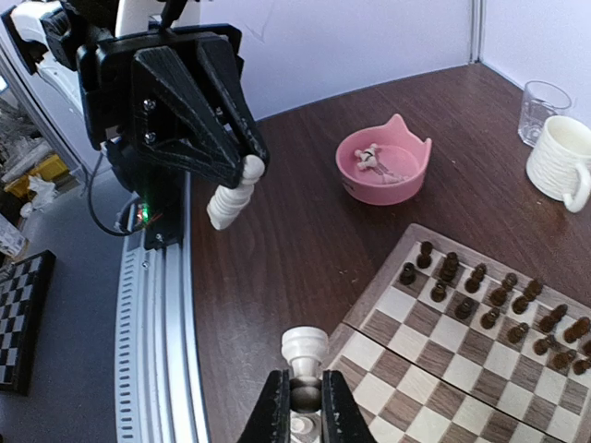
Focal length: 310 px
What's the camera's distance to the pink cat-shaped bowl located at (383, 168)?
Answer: I'd say 43.7 cm.
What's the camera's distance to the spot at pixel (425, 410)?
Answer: I'd say 22.5 cm.
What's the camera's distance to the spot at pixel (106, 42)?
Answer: I'd say 11.9 cm.
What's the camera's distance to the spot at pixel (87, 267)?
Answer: I'd say 45.6 cm.
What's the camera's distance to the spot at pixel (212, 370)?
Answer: I'd say 31.5 cm.
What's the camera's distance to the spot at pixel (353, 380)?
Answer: I'd say 25.9 cm.
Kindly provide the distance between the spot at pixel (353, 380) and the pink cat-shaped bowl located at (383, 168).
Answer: Looks like 29.2 cm.
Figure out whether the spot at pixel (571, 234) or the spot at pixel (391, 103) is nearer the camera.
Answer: Should be the spot at pixel (571, 234).
